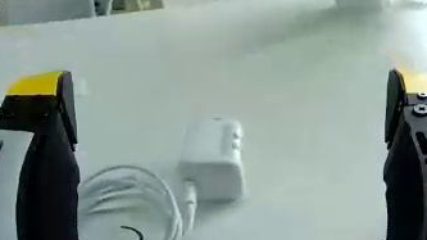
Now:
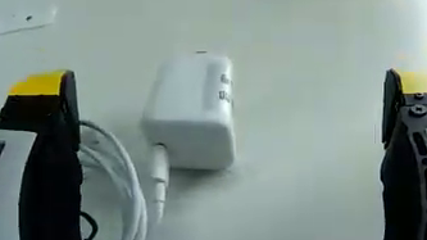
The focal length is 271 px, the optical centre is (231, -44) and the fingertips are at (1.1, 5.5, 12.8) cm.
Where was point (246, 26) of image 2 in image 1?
[255, 97]
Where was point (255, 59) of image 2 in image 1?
[262, 123]
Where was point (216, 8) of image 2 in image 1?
[229, 83]
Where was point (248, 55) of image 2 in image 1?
[258, 121]
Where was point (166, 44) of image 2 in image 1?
[188, 113]
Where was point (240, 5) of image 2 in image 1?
[250, 79]
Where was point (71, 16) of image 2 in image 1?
[98, 88]
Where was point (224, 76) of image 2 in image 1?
[236, 134]
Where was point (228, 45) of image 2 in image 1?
[241, 113]
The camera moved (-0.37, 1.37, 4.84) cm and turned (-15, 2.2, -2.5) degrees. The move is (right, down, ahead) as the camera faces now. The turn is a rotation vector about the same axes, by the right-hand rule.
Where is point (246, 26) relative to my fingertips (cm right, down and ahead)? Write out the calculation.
Same point in image 1: (255, 97)
Lens distortion: too large to triangulate
Depth by eye ≈ 22.7 cm
Right of the camera = (x - centre x) · depth / focal length = (246 - 231) · 22.7 / 271 = 1.3 cm
Down from the camera = (y - centre y) · depth / focal length = (26 - (-44)) · 22.7 / 271 = 5.9 cm
Offset = (right, down, depth) - fingertips = (1.3, 5.9, 22.7) - (1.1, 5.5, 12.8) = (0.2, 0.4, 9.9) cm
Between the fingers? no
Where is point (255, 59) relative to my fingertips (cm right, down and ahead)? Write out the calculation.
Same point in image 1: (262, 123)
Lens distortion: too large to triangulate
Depth by eye ≈ 17.7 cm
Right of the camera ≈ 1.7 cm
Down from the camera ≈ 7.1 cm
Offset = (right, down, depth) - fingertips = (1.7, 7.1, 17.7) - (1.1, 5.5, 12.8) = (0.6, 1.6, 4.9) cm
Between the fingers? no
